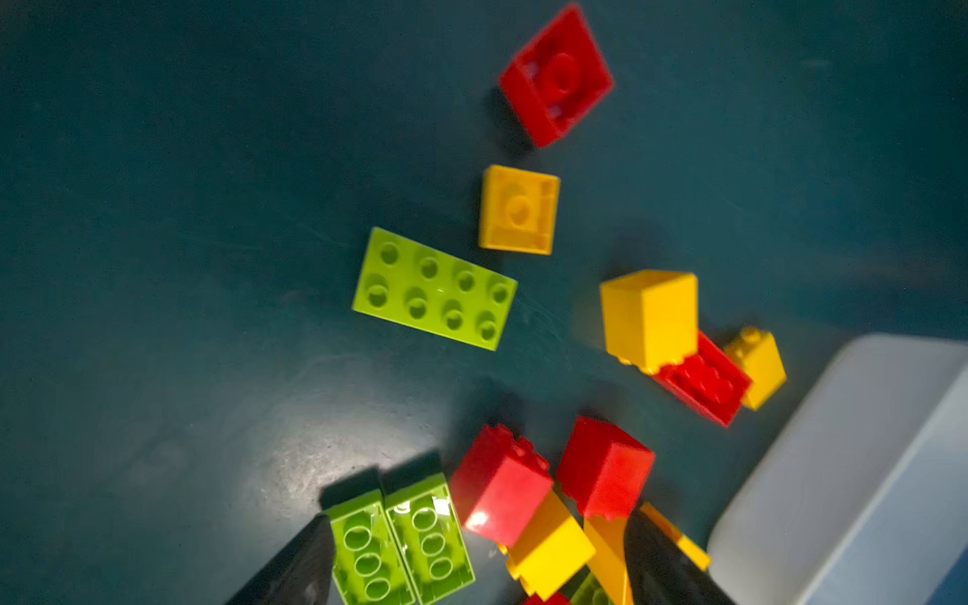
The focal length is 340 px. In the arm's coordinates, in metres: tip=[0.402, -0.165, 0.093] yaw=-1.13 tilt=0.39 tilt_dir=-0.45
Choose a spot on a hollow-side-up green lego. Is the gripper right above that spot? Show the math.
Hollow-side-up green lego: pixel (371, 576)
Where the gripper would land: (424, 400)
Error right in the image ≈ -0.031 m
Error up in the image ≈ -0.079 m
Image right, in the arm's axes = (cos(yaw), sin(yaw)) = (cos(-1.13), sin(-1.13)) = (0.427, -0.904)
Image up, in the arm's axes = (-sin(yaw), cos(yaw)) = (0.904, 0.427)
Move = error right × image right + error up × image up = -0.031 × (0.427, -0.904) + (-0.079) × (0.904, 0.427) = (-0.085, -0.006) m
Goal = tip + move = (0.402, -0.165) + (-0.085, -0.006) = (0.317, -0.171) m
Distance to move = √((-0.085)² + (-0.006)²) = 0.085 m
Lined up (within 0.02 m)? 0.085 ≥ 0.02, so no
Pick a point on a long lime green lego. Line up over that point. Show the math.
Long lime green lego: pixel (418, 288)
Where the gripper would land: (424, 400)
Error right in the image ≈ -0.004 m
Error up in the image ≈ 0.055 m
Image right, in the arm's axes = (cos(yaw), sin(yaw)) = (cos(-1.13), sin(-1.13)) = (0.427, -0.904)
Image up, in the arm's axes = (-sin(yaw), cos(yaw)) = (0.904, 0.427)
Move = error right × image right + error up × image up = -0.004 × (0.427, -0.904) + 0.055 × (0.904, 0.427) = (0.048, 0.027) m
Goal = tip + move = (0.402, -0.165) + (0.048, 0.027) = (0.450, -0.138) m
Distance to move = √(0.048² + 0.027²) = 0.055 m
Lined up already (within 0.02 m)? 0.055 ≥ 0.02, so no
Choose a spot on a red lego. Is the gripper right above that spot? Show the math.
Red lego: pixel (556, 80)
Where the gripper would land: (424, 400)
Error right in the image ≈ 0.054 m
Error up in the image ≈ 0.131 m
Image right, in the arm's axes = (cos(yaw), sin(yaw)) = (cos(-1.13), sin(-1.13)) = (0.427, -0.904)
Image up, in the arm's axes = (-sin(yaw), cos(yaw)) = (0.904, 0.427)
Move = error right × image right + error up × image up = 0.054 × (0.427, -0.904) + 0.131 × (0.904, 0.427) = (0.141, 0.007) m
Goal = tip + move = (0.402, -0.165) + (0.141, 0.007) = (0.543, -0.158) m
Distance to move = √(0.141² + 0.007²) = 0.141 m
Lined up (within 0.02 m)? 0.141 ≥ 0.02, so no
